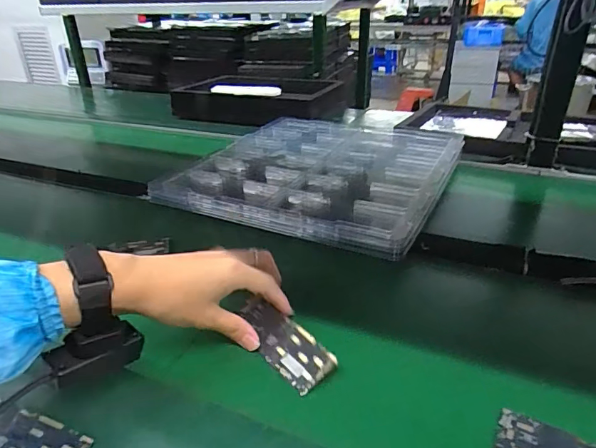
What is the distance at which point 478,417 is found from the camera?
0.334 metres

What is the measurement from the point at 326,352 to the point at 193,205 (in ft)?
1.176

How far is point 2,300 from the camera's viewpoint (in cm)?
28.4

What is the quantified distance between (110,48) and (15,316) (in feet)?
5.212

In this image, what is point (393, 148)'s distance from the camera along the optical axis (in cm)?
80.2

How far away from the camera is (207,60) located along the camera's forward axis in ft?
4.554

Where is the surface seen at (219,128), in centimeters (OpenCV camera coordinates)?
(-19.4, -23.6, 105.7)

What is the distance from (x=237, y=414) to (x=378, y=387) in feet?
0.395

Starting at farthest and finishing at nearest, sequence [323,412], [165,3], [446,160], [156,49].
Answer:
[156,49]
[165,3]
[446,160]
[323,412]

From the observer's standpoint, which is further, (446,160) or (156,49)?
(156,49)

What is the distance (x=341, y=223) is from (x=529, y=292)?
22.9 centimetres

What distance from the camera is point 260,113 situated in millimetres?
1098

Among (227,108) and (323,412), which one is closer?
(323,412)

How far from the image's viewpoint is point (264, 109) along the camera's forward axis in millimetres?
1085

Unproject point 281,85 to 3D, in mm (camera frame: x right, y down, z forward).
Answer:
(-46, -396, 1221)

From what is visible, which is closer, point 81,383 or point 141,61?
point 81,383

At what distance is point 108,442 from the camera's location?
31.7 centimetres

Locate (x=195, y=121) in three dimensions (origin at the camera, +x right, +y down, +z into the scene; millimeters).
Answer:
(-266, -266, 1108)

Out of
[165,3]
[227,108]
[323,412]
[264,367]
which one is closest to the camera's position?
[323,412]

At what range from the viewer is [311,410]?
0.341m

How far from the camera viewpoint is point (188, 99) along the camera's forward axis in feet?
3.764

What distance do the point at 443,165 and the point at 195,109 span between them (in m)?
0.721

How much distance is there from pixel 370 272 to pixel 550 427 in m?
0.258
